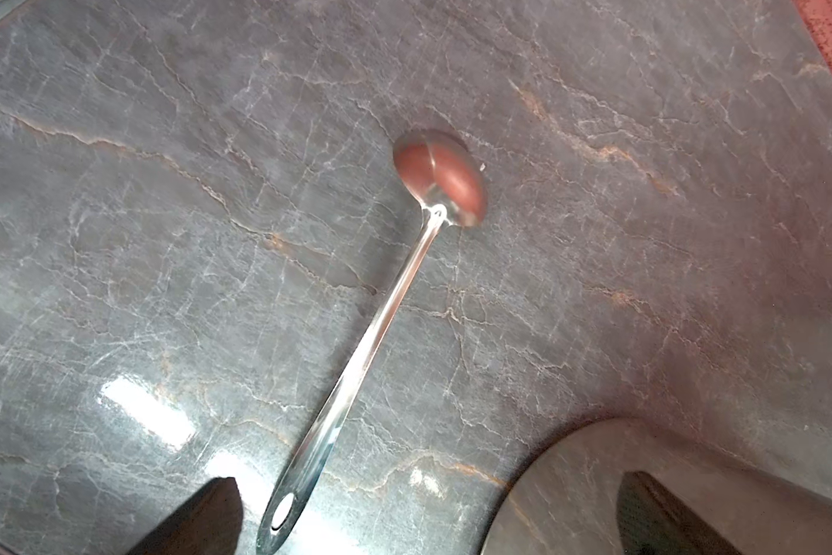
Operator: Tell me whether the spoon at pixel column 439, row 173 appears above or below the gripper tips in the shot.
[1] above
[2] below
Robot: [1] above
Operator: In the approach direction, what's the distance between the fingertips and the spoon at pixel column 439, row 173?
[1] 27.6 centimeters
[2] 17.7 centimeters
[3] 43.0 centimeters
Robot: [2] 17.7 centimeters
